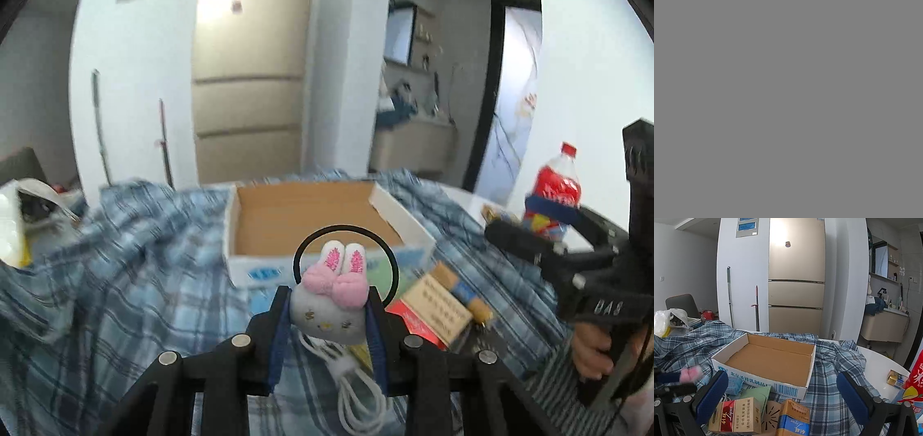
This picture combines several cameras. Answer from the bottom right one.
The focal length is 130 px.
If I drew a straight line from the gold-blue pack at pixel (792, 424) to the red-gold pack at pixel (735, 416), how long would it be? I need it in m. 0.082
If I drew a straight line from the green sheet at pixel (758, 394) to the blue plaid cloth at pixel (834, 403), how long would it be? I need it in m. 0.156
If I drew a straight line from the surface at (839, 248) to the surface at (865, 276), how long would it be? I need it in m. 0.521
